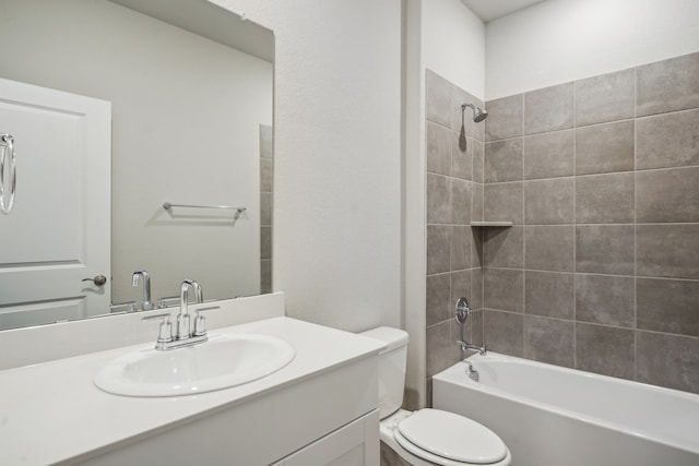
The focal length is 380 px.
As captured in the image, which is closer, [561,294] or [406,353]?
[406,353]

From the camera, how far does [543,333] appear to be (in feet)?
7.66

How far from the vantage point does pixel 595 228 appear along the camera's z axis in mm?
2154

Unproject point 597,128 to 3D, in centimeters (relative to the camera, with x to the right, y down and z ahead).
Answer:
(140, -59, 215)

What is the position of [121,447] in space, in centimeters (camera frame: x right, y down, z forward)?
(-36, 34, 60)

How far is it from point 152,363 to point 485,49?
8.84 ft

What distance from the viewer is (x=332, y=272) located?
1.67m

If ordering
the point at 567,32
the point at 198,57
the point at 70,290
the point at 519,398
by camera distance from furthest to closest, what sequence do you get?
1. the point at 567,32
2. the point at 519,398
3. the point at 198,57
4. the point at 70,290

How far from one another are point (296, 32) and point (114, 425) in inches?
56.1

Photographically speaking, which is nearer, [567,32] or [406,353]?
[406,353]

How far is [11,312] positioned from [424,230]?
5.49ft

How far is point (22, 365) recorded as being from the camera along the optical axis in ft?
2.96

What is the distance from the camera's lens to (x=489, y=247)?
2.55 meters

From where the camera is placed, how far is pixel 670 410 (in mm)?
1873

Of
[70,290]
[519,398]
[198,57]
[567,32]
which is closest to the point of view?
[70,290]

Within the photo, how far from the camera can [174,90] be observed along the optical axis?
1216 mm

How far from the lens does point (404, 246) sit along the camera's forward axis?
2.10m

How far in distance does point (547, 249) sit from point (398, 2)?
5.44ft

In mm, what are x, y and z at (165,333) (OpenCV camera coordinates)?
(-505, 276, 1044)

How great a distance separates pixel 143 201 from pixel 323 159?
0.73 m

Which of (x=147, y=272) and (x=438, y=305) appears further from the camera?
(x=438, y=305)

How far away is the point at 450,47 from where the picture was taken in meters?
2.25

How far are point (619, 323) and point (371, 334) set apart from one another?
1.41 metres
